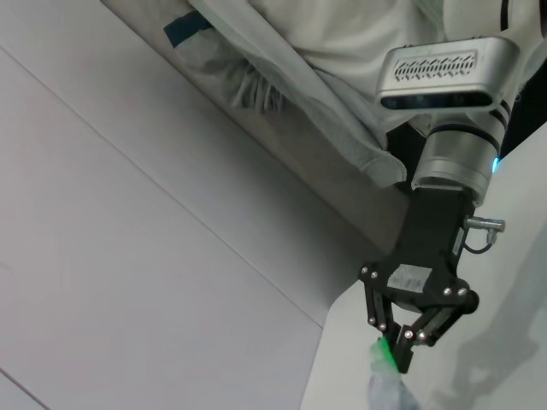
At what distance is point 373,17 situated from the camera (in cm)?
73.7

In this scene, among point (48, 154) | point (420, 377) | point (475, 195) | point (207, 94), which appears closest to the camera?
point (475, 195)

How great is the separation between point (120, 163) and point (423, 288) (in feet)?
1.727

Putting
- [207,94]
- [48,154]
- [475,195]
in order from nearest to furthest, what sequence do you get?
[475,195]
[48,154]
[207,94]

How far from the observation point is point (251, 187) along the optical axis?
93.0 cm

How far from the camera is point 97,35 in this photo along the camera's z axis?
90.0 cm

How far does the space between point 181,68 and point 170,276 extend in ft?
1.604

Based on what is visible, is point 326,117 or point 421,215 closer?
point 421,215

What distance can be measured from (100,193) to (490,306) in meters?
0.479

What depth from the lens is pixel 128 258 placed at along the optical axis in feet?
2.124

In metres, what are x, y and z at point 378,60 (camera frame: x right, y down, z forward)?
(0.160, -0.214, 0.761)

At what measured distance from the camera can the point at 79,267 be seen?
0.591m

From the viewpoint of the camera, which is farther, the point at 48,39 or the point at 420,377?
the point at 48,39

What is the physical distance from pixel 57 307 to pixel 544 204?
1.643 ft

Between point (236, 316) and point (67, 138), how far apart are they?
330mm

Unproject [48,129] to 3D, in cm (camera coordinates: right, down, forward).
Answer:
(-28.8, -10.2, 68.9)

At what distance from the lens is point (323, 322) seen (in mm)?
832

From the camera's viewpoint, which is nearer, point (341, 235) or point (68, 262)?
point (68, 262)

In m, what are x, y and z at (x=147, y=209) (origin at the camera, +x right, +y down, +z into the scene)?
(-0.166, 0.003, 0.720)

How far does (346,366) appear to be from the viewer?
639 millimetres

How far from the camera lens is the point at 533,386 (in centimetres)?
36.1

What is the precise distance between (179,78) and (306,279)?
45.3 cm

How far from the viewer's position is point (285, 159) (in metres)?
1.068
